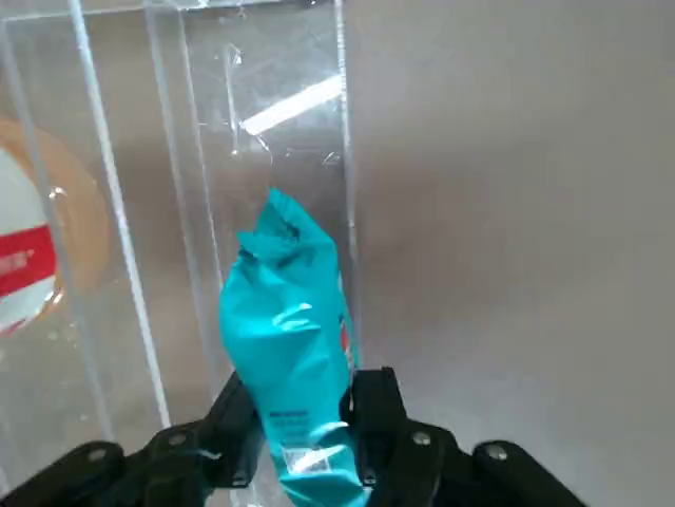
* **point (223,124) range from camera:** 19.7cm.
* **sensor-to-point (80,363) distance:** 23.6cm.
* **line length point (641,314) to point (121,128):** 28.2cm.
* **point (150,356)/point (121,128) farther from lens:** Point (150,356).
